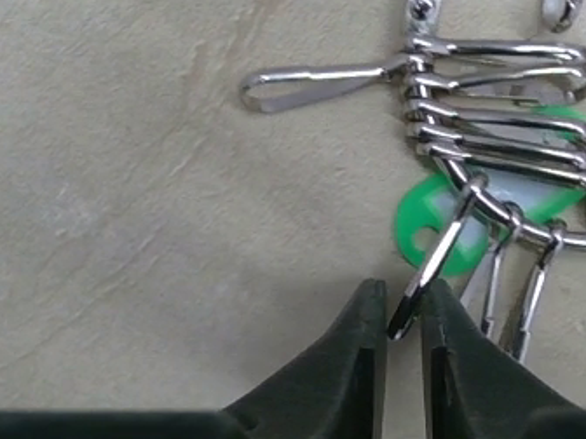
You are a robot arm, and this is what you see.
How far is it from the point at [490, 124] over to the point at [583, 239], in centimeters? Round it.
3 centimeters

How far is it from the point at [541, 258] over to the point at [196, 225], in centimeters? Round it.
8 centimeters

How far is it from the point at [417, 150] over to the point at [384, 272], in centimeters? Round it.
3 centimeters

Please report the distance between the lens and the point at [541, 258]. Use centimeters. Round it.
15 centimeters

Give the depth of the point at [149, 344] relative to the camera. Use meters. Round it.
0.16 meters

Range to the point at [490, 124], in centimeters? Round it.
14 centimeters

